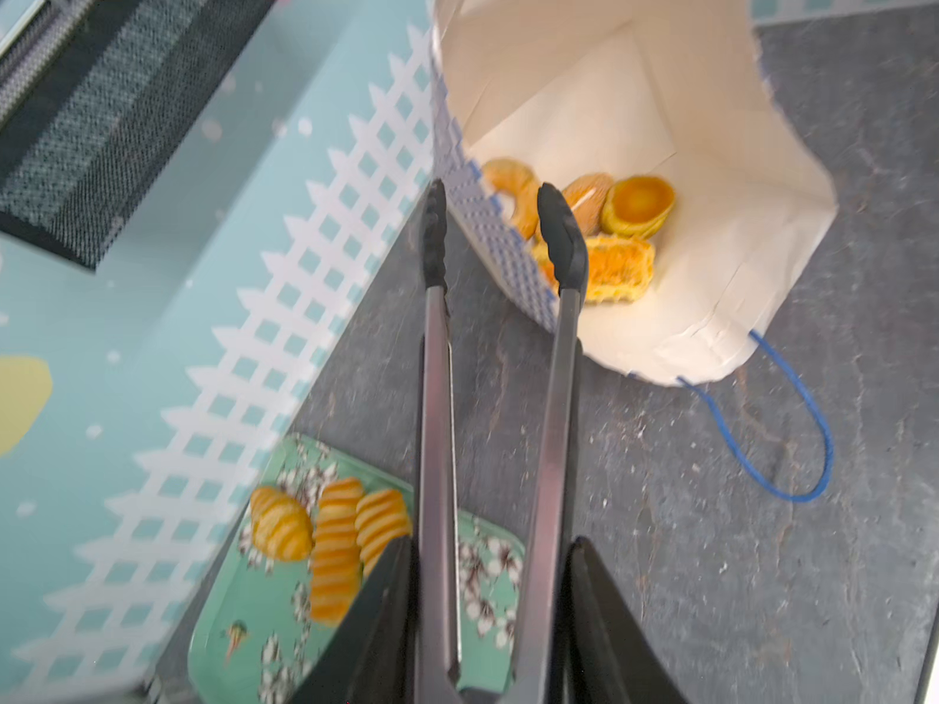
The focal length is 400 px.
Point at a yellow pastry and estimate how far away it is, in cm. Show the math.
Position in the image: (640, 199)
Edges: (606, 196), (667, 216)
Span in the image = √((667 − 606)² + (216 − 196)²) = 64 px
Real span ≈ 6.8 cm
Depth = focal length × real span ÷ span in the image = 400 × 6.8 ÷ 64 = 42.5 cm
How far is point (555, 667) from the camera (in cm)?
7.4
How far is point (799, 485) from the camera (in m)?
0.324
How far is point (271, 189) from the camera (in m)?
0.563
